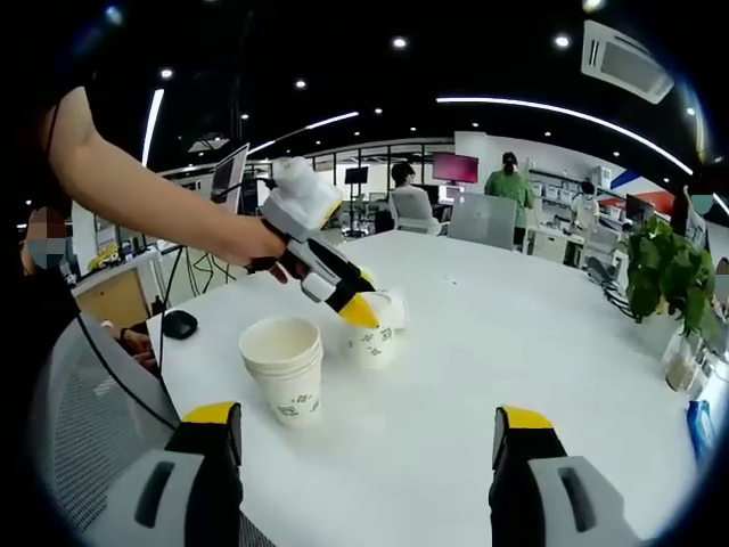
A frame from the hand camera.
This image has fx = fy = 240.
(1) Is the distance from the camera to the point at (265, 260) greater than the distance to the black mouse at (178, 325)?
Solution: no
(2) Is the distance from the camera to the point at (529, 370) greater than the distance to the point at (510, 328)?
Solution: no
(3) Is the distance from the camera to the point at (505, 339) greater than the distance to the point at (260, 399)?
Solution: yes
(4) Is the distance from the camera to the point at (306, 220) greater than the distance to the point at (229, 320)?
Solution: no
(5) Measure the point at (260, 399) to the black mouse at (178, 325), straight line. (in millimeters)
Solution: Somewhere around 266 millimeters.
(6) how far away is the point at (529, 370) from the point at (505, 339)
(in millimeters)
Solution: Roughly 85 millimeters.
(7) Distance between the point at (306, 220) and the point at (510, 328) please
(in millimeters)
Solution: Estimated: 388 millimeters.
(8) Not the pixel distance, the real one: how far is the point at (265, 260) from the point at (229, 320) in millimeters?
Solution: Roughly 228 millimeters in a straight line.
